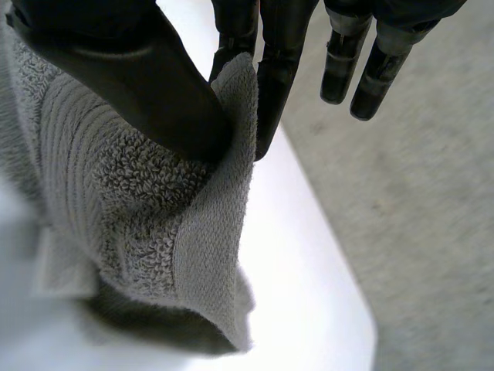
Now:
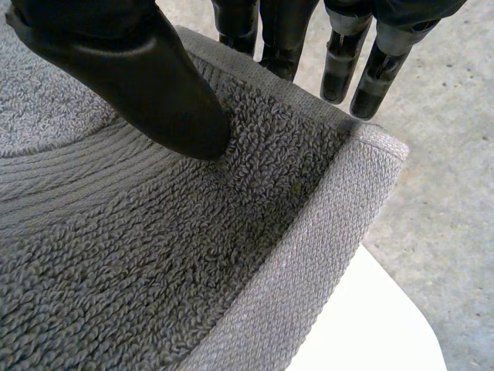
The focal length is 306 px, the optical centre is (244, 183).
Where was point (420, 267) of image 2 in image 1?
[382, 282]
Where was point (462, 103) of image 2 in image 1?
[454, 166]
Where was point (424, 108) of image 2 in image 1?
[424, 161]
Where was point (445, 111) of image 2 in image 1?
[439, 169]
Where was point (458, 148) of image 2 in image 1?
[439, 200]
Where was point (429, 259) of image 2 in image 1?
[392, 278]
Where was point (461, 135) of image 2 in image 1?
[445, 191]
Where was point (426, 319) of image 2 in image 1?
[375, 322]
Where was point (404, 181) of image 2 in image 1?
[390, 213]
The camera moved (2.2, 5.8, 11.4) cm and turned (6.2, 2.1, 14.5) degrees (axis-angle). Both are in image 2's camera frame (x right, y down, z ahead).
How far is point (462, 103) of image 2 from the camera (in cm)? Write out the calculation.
Same point in image 1: (454, 166)
Lens distortion: small
With the camera's turn undone = (454, 166) rotated by (-6.2, -2.1, -14.5) degrees = (430, 150)
Disparity in y = 150 − 103 = 47 px
Pixels from centre = 150 − 183 = -33 px
Depth = (focal length × move down − pixels from centre × move ahead) / disparity = (306 × 5.8 − (-33) × 11.4) / 47 = (1774.8 − (-376.2)) / 47 = 2151 / 47 = 45.8 cm
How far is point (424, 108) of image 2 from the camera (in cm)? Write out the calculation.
Same point in image 1: (424, 161)
Lens distortion: small
With the camera's turn undone = (424, 161) rotated by (-6.2, -2.1, -14.5) degrees = (401, 152)
Disparity in y = 152 − 108 = 44 px
Pixels from centre = 152 − 183 = -31 px
Depth = (focal length × move down − pixels from centre × move ahead) / disparity = (306 × 5.8 − (-31) × 11.4) / 44 = (1774.8 − (-353.4)) / 44 = 2128.2 / 44 = 48.4 cm
